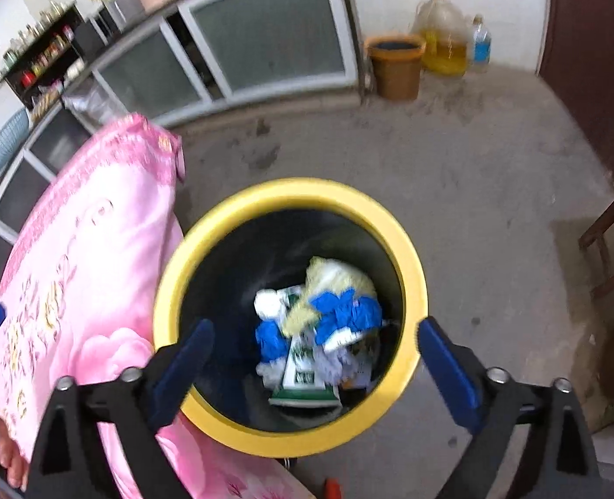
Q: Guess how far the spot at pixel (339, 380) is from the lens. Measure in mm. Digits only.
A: 295
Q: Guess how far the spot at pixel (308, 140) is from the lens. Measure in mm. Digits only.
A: 1050
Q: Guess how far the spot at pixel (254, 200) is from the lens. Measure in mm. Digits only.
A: 297
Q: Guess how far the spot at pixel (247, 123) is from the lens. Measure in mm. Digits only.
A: 1238
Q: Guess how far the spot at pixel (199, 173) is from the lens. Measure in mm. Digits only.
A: 1151
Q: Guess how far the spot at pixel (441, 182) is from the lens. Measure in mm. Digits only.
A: 798
